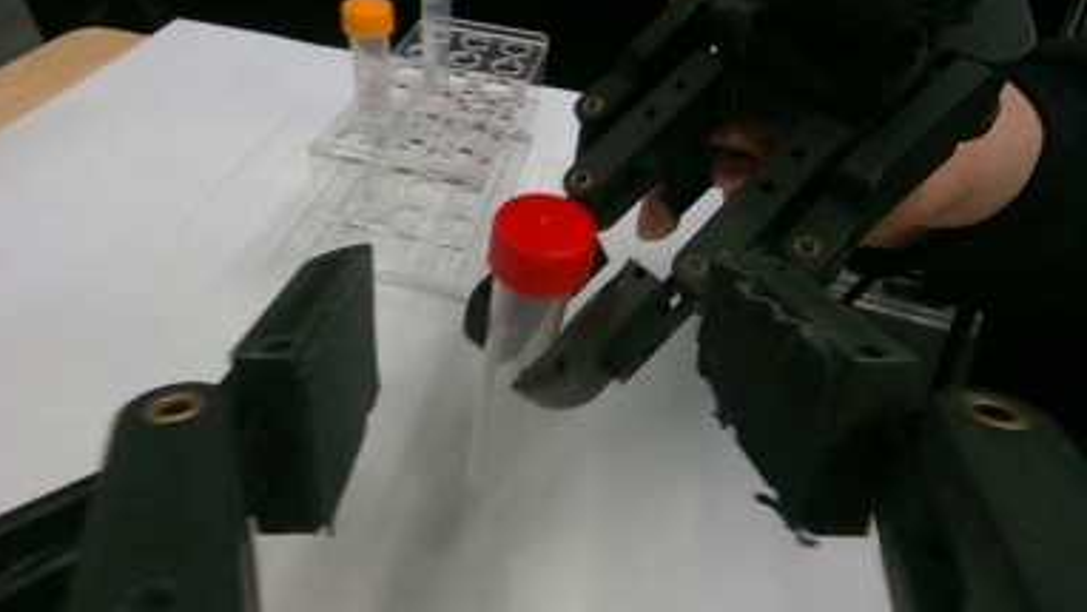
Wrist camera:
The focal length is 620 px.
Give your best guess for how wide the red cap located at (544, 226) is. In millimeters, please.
21
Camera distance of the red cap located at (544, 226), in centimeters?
12.4
